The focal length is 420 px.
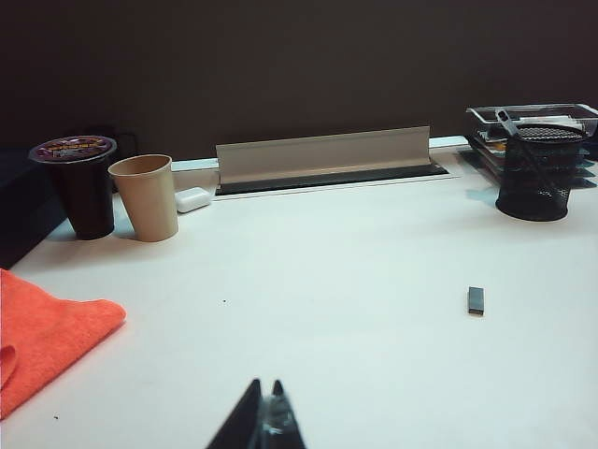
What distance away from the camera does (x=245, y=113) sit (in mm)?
726

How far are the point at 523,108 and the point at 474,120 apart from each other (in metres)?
0.083

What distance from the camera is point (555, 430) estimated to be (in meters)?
0.270

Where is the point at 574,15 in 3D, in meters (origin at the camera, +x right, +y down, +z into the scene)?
(0.442, -0.348, 0.700)

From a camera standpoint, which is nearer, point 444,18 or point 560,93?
point 444,18

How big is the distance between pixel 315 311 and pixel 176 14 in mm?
513

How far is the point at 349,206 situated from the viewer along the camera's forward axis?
593 millimetres

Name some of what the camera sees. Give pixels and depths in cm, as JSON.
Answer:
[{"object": "orange cloth", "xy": [42, 331], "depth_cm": 37.8}, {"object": "dark cup", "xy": [78, 185], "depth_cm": 50.5}, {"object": "staples", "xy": [476, 301], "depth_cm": 38.3}, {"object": "paper cup", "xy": [145, 196], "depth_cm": 50.3}]

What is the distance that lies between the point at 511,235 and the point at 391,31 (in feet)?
1.275

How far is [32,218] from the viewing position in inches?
21.40

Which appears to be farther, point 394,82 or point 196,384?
point 394,82

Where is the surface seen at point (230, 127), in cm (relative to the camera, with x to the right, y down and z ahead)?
(-13.3, -17.0, 73.6)

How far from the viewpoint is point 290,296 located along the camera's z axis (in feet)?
1.366

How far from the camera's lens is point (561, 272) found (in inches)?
16.56

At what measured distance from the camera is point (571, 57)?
736mm

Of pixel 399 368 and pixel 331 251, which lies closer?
pixel 399 368

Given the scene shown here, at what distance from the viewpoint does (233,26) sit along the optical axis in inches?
25.93

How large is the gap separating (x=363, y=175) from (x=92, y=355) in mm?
476
